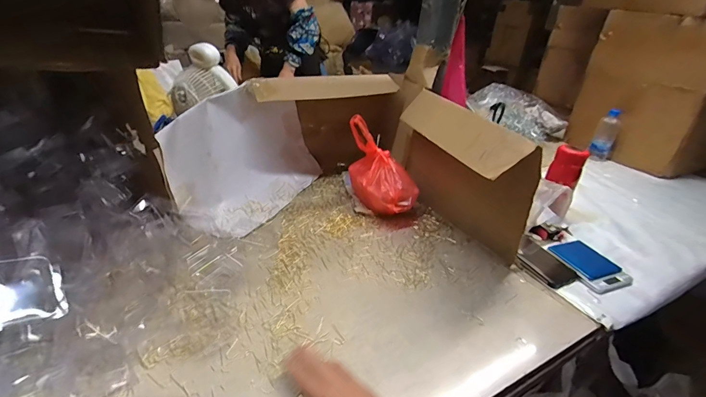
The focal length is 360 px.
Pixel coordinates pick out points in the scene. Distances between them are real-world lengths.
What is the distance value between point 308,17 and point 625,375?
64.93 inches

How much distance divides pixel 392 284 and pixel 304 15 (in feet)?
4.473

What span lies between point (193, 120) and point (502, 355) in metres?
0.722

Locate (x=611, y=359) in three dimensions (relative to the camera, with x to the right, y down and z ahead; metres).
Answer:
(0.642, 0.401, 0.896)

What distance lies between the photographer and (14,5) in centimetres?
52.0

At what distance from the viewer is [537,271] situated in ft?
2.273

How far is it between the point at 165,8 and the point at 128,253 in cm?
193.9

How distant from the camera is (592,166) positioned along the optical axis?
1397 mm

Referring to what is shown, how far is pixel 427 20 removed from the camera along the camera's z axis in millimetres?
845

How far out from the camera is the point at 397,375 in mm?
480

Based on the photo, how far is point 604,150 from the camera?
4.852ft

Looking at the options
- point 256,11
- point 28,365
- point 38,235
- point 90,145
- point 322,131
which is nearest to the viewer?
point 28,365

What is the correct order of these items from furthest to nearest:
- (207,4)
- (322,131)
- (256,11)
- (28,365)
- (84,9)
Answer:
1. (207,4)
2. (256,11)
3. (322,131)
4. (84,9)
5. (28,365)

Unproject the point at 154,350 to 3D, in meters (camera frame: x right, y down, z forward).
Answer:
(-0.263, 0.200, 0.476)

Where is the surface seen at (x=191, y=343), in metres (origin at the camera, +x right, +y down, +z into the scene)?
(-0.220, 0.198, 0.492)

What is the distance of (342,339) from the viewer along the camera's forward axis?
0.515 metres

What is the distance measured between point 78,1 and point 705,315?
5.812 ft

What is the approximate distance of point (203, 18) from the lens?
206.6 centimetres

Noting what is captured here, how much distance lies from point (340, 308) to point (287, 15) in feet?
4.698

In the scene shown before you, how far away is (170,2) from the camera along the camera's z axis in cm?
203.5

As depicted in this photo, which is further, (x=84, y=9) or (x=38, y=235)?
(x=84, y=9)

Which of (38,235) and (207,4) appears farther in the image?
(207,4)

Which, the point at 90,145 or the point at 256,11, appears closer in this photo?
the point at 90,145
